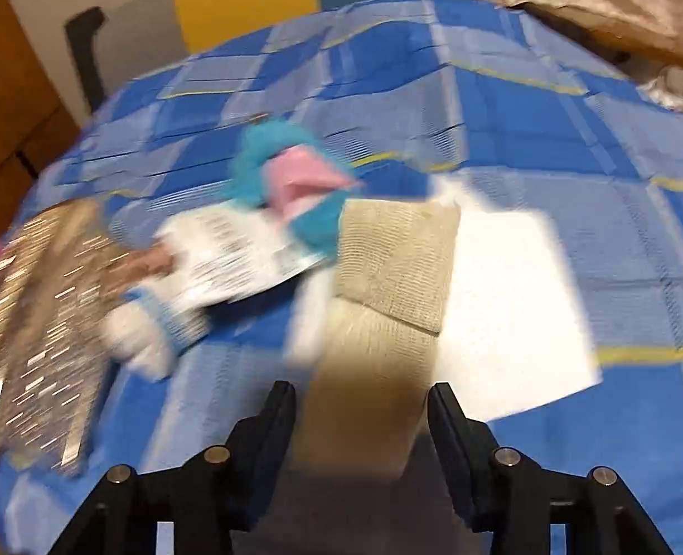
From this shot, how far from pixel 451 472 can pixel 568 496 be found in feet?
0.110

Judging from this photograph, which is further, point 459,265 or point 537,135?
point 537,135

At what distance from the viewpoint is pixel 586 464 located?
0.353ft

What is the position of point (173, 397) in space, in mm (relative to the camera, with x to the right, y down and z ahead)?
(-104, 72, 183)

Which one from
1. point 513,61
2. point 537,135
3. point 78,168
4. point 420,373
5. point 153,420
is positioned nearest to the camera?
point 420,373

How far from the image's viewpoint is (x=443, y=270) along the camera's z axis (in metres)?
0.122

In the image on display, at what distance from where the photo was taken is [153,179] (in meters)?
0.363

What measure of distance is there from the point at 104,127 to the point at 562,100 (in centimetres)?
81.0

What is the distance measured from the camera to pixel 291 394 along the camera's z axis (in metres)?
0.110

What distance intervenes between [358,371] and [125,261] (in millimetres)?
167

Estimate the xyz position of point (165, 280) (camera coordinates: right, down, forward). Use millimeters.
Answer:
(-104, 1, 184)

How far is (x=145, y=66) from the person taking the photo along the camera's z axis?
764 millimetres

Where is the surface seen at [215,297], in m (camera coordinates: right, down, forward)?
(-0.066, 0.010, 0.171)

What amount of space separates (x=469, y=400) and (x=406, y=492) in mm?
52

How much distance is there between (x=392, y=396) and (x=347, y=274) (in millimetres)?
50

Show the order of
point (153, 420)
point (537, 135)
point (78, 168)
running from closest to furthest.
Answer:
1. point (153, 420)
2. point (537, 135)
3. point (78, 168)

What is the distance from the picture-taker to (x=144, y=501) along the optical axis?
0.060m

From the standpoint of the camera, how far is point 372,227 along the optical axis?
13.4 centimetres

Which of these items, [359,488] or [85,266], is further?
[85,266]

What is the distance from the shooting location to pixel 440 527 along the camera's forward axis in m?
0.111

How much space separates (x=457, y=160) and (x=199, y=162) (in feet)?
0.897

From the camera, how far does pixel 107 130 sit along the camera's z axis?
55.3cm

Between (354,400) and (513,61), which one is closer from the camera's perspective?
(354,400)
